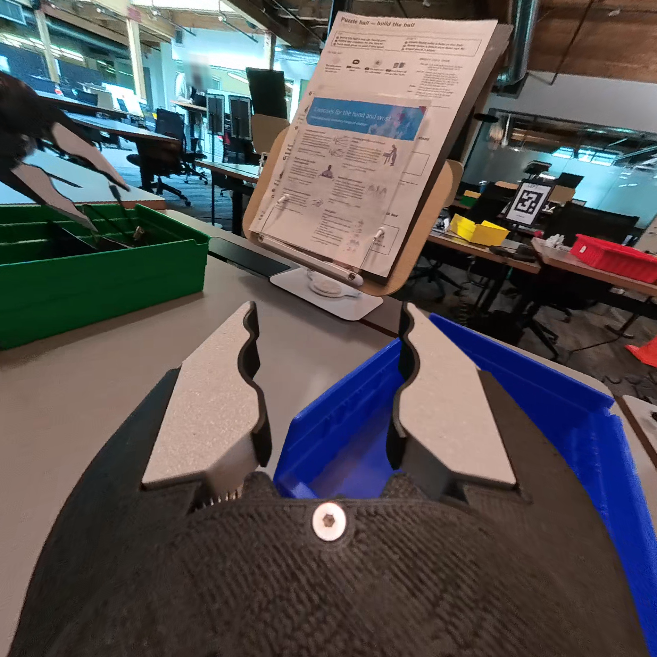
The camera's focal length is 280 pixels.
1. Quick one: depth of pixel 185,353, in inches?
14.7 in.
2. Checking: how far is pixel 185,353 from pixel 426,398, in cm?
36.8 cm.
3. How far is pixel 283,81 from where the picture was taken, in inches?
64.0 in.
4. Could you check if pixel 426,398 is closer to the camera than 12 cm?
Yes.
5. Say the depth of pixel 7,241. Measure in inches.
16.2 in.
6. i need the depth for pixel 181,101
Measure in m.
4.663 m.
